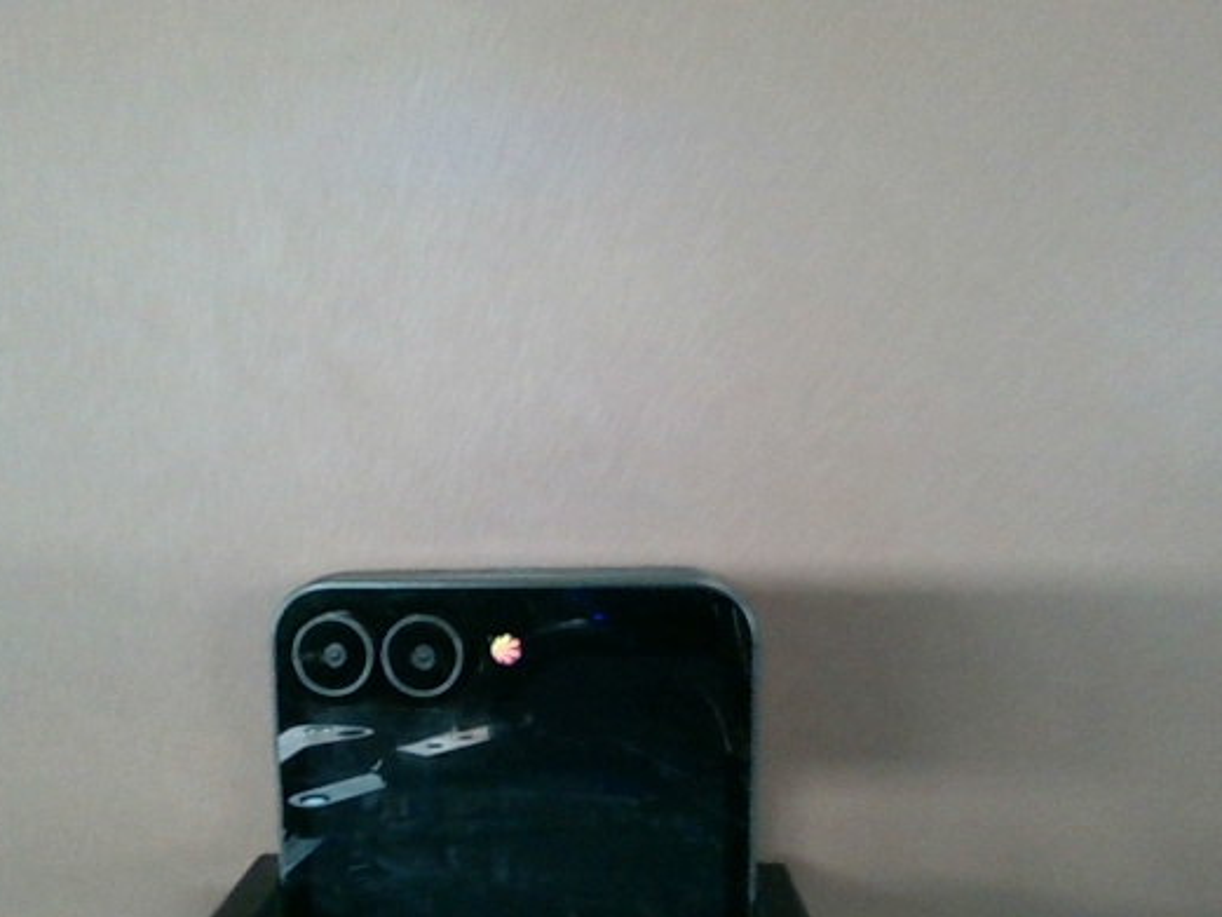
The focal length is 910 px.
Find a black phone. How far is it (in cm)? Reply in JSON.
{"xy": [514, 749], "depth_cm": 13.5}
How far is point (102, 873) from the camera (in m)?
0.160
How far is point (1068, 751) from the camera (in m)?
0.149
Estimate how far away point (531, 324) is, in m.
0.148
